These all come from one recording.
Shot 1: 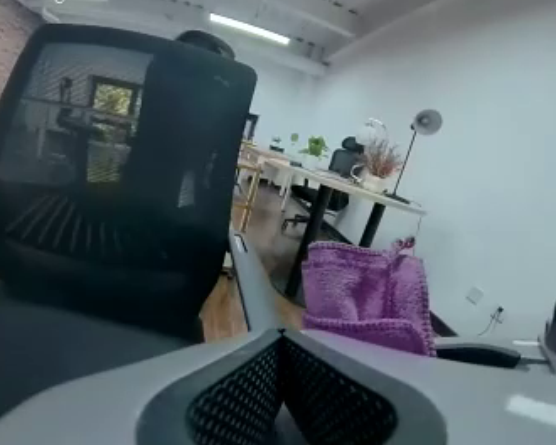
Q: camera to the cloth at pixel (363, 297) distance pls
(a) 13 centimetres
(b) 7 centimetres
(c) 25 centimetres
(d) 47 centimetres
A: (a)
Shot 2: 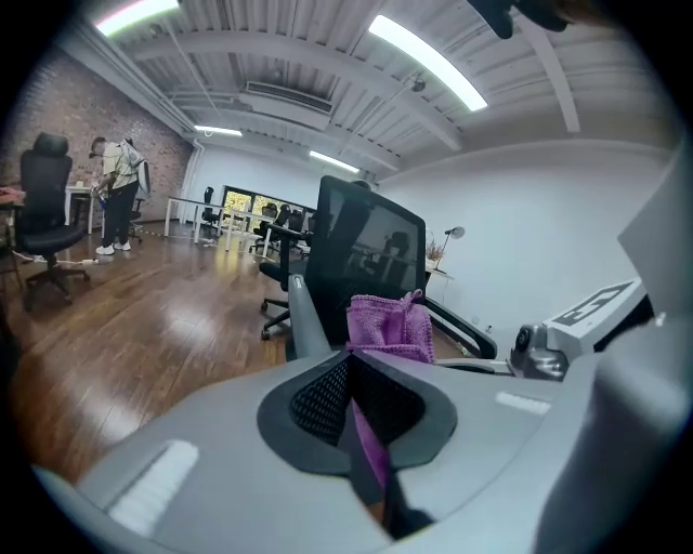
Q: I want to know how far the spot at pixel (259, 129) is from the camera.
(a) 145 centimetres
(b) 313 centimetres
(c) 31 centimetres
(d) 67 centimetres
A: (b)
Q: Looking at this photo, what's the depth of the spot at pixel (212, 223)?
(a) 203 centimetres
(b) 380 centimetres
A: (b)
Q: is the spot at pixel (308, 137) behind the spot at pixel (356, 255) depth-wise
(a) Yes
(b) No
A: (a)
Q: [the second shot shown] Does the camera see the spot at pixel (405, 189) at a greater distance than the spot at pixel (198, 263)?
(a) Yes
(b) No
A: (a)
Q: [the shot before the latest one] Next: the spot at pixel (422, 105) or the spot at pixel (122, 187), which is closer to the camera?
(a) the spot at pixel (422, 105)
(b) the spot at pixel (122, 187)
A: (b)
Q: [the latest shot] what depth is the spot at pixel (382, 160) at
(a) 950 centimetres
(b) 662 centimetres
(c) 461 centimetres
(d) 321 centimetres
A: (d)
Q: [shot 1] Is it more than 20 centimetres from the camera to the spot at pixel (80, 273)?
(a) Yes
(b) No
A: (a)
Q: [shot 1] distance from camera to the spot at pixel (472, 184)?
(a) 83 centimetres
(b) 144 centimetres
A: (b)
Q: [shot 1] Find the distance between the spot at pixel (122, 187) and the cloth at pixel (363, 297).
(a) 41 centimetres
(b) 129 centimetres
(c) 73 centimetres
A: (a)
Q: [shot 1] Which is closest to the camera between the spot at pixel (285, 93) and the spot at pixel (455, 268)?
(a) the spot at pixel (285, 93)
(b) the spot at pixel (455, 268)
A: (b)
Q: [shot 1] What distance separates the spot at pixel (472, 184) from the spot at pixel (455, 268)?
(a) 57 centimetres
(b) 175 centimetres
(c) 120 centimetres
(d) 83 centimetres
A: (a)
